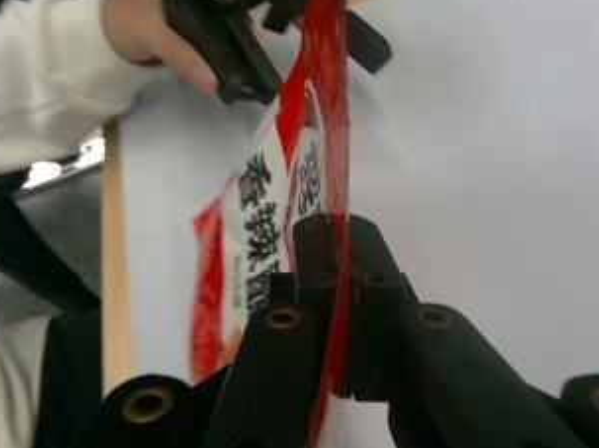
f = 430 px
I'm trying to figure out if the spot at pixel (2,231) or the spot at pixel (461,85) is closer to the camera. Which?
spot at pixel (461,85)
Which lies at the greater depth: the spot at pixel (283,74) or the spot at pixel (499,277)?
spot at pixel (283,74)
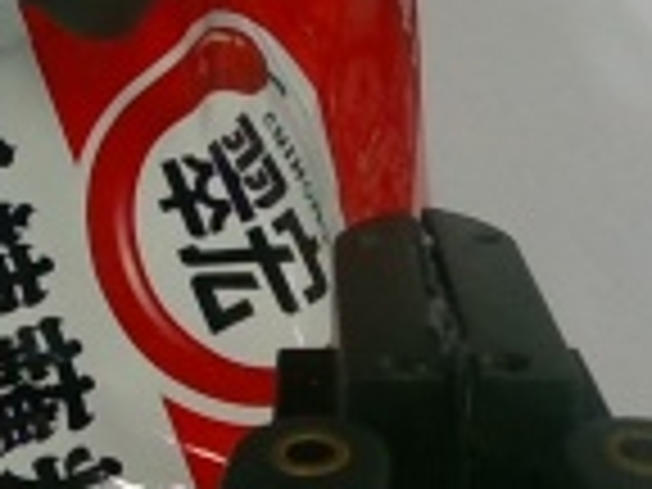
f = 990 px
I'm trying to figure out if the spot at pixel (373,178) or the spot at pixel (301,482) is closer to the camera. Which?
spot at pixel (301,482)
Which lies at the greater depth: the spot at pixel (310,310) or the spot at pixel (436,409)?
spot at pixel (310,310)
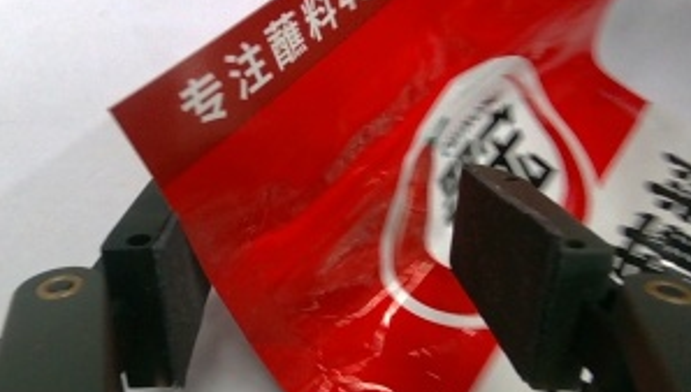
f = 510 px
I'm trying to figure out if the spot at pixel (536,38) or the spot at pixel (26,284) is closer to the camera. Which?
spot at pixel (26,284)
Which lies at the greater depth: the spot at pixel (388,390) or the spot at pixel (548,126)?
spot at pixel (548,126)
